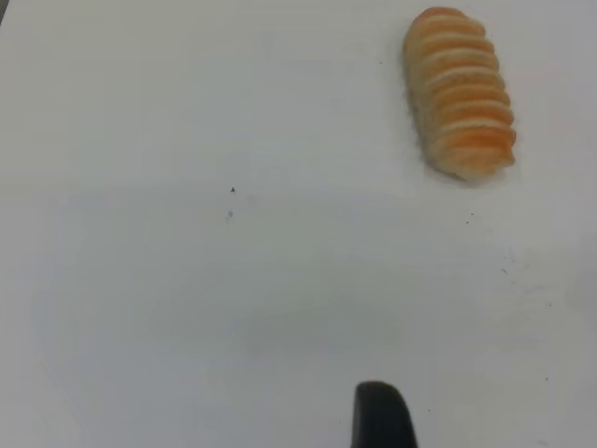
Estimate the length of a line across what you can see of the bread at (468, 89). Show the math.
Actual span ≈ 6.5 cm
Edge pixels: (411, 106), (502, 80)
Span in pixels = sqrt((502 - 411)^2 + (106 - 80)^2) = 95 px
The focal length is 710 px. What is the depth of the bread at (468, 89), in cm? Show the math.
Distance = focal length * actual span / span in pixels = 710 * 6.5 / 95 = 48.6 cm
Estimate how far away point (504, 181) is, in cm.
50.4
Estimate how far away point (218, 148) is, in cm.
52.5
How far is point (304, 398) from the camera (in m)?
0.435
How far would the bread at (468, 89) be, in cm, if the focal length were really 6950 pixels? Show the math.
Distance = focal length * actual span / span in pixels = 6950 * 6.5 / 95 = 475.5 cm
